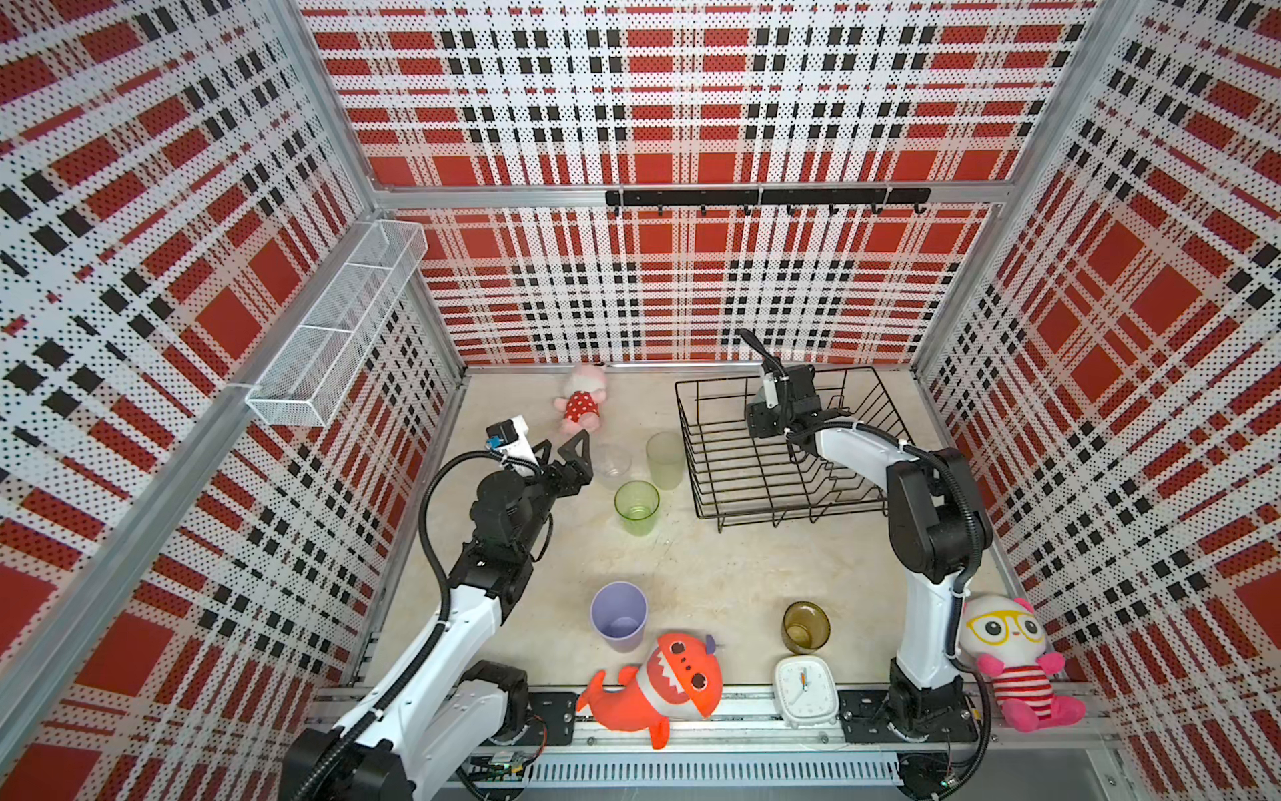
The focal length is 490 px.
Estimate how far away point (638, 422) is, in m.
1.13
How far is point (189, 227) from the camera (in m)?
0.58
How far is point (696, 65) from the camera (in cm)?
76.6
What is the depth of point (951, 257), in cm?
104.2
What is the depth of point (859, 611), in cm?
85.7
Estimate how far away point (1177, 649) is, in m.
0.65
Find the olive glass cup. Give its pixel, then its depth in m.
(805, 628), 0.834 m
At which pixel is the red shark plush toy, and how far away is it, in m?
(684, 672), 0.709 m
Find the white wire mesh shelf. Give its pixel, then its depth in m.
(325, 352), 0.738 m
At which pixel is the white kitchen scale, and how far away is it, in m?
(807, 685), 0.753 m
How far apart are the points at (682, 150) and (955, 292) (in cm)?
67.1
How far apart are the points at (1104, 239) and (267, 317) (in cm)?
124.9
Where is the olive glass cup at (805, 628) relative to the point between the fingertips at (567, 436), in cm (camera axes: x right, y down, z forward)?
39.6, 33.0, 5.1
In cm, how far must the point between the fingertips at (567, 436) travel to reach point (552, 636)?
34.8
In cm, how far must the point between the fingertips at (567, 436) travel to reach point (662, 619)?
36.2
